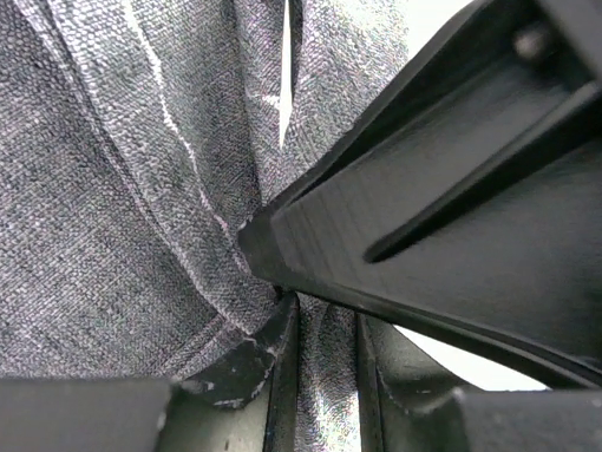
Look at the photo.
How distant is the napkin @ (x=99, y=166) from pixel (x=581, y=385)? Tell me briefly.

Somewhere around 10.4 centimetres.

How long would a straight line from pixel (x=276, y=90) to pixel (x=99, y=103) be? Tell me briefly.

Close to 4.6 centimetres.

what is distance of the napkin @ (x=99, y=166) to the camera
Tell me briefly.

The napkin @ (x=99, y=166) sits about 10.9 centimetres away.

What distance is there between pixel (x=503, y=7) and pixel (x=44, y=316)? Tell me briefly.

It's about 10.9 centimetres.

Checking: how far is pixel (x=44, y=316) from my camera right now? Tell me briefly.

Roughly 10.4 centimetres.

